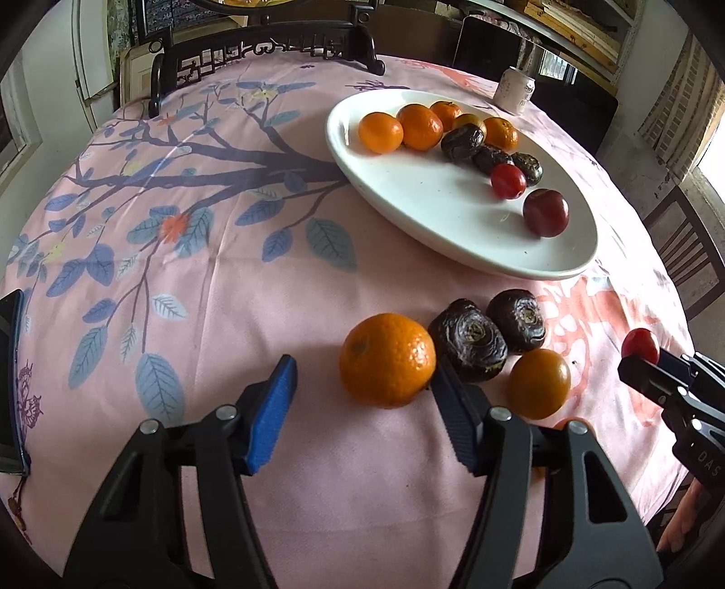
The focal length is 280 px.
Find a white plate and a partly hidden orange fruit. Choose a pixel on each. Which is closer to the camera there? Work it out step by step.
White plate: at (444, 203), depth ≈ 19.1 cm
Partly hidden orange fruit: at (389, 352), depth ≈ 10.0 cm
Comparison: 10.0 < 19.1
Closer to the camera: partly hidden orange fruit
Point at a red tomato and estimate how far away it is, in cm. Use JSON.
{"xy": [507, 178], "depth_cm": 19.2}
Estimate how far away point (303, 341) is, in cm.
13.1
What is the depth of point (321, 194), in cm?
18.6
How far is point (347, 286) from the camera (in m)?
0.151
